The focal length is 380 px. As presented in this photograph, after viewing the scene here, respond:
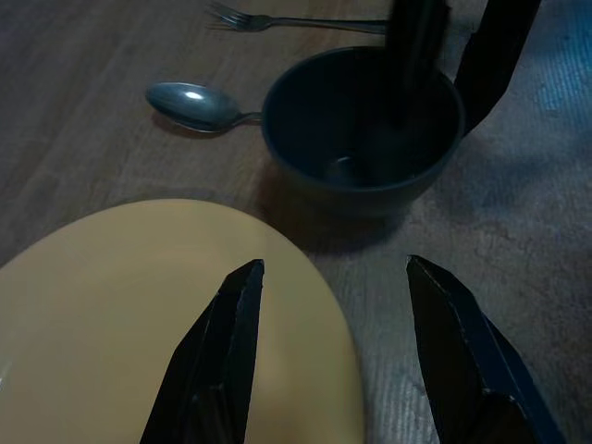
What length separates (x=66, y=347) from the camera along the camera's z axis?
19.4 centimetres

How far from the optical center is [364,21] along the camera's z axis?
1.066ft

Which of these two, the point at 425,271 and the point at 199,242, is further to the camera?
the point at 199,242

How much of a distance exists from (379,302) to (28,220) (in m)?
0.227

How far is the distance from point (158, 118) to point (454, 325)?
0.266 m

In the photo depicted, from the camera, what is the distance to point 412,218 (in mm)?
225

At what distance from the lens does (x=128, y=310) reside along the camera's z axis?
0.203m

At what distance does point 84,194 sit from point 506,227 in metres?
0.266

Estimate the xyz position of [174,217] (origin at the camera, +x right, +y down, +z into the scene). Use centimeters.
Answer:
(-7.4, -0.2, 22.3)

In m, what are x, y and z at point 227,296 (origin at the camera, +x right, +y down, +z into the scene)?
(-0.016, 0.017, 0.086)

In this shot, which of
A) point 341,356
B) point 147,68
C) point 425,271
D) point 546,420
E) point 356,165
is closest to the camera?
point 546,420

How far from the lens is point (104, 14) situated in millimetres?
368

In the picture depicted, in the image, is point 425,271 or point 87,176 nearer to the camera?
point 425,271

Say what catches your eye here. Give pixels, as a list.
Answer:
- bowl (365,129)

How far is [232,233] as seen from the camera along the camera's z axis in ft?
0.706

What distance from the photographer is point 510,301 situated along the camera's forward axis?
0.195 m

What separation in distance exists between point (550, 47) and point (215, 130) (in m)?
0.267

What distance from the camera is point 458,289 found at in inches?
3.42
